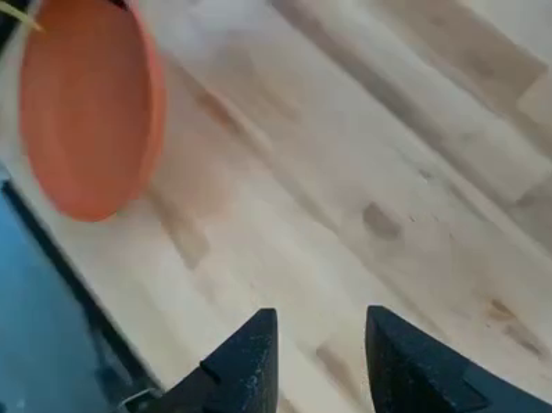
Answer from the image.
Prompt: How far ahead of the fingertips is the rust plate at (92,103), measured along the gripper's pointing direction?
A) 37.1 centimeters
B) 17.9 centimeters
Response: A)

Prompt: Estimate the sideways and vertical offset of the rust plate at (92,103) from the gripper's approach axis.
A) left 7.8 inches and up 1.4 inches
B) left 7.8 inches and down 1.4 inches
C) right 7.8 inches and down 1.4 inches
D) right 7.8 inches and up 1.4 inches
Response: A)

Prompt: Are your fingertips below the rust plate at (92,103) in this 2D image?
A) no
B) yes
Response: B)

